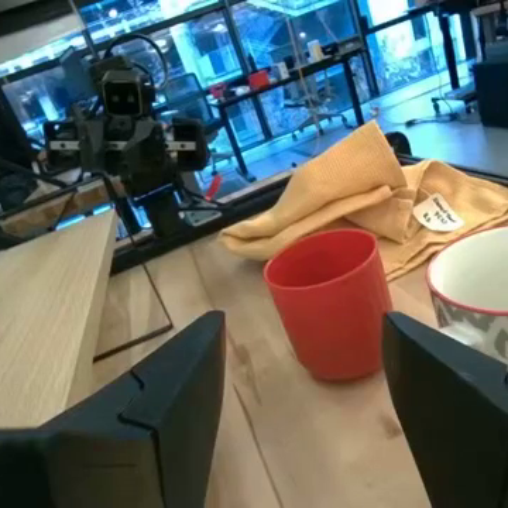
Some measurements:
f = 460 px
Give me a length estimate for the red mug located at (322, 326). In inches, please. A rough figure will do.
5 in.
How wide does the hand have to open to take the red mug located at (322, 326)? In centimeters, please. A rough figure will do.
8 cm.
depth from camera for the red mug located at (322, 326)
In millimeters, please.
312 mm.
